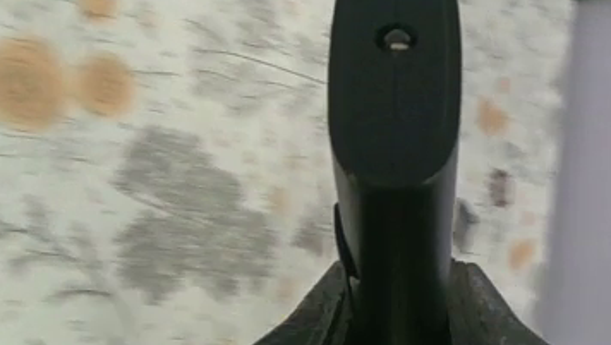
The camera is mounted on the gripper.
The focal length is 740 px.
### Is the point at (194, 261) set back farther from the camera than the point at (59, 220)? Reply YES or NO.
YES

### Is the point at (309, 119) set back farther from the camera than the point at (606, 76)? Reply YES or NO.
NO

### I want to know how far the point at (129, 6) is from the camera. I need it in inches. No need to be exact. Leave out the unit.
15

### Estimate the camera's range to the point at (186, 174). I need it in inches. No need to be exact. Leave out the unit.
16

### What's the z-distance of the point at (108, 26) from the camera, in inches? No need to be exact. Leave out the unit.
14

